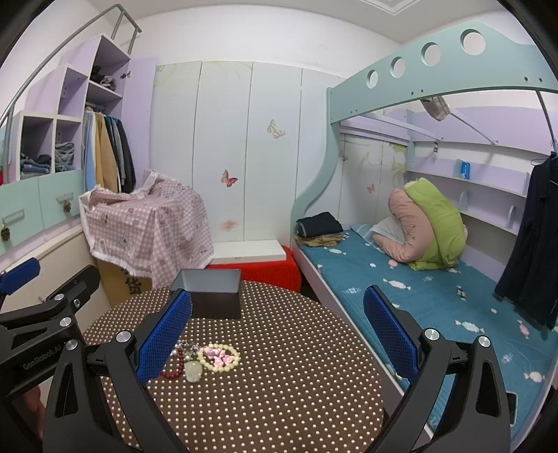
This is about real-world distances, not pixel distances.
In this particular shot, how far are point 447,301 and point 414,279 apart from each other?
0.28 meters

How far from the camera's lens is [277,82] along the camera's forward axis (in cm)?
141.0

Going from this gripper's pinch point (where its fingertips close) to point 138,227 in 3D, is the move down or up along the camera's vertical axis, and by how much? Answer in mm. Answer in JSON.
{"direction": "up", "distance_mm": 58}

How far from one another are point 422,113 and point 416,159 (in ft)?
1.59

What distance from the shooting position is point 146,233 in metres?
0.83

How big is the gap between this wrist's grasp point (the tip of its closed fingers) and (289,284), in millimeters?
1464

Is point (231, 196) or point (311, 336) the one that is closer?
point (311, 336)

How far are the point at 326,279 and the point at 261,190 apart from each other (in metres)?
0.87

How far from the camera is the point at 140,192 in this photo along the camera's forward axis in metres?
1.26

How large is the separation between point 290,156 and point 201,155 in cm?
68.8

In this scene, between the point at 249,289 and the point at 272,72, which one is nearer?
the point at 249,289

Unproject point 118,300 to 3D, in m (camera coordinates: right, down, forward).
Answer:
(-0.879, 0.385, 0.939)

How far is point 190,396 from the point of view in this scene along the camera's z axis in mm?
229

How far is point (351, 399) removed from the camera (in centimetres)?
23.0

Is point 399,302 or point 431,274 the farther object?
point 431,274

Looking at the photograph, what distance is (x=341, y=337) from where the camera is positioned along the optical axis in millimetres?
365

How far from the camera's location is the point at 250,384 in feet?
0.87

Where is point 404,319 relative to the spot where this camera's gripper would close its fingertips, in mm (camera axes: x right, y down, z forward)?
(55, 2, -53)

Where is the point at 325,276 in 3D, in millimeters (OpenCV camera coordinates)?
(284, 248, 1172)

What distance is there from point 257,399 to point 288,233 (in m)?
1.60

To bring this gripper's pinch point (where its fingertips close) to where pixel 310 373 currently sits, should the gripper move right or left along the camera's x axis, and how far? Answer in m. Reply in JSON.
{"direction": "right", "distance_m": 0.055}

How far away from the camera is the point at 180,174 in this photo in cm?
149.7

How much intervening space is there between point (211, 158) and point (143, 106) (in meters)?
0.71

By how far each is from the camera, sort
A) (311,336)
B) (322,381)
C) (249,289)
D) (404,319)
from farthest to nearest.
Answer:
1. (249,289)
2. (311,336)
3. (322,381)
4. (404,319)

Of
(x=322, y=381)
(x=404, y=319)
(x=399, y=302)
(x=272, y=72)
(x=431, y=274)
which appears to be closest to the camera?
(x=404, y=319)

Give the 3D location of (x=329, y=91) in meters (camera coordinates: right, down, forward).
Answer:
(0.444, -1.148, 1.460)

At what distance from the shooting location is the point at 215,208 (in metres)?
1.64
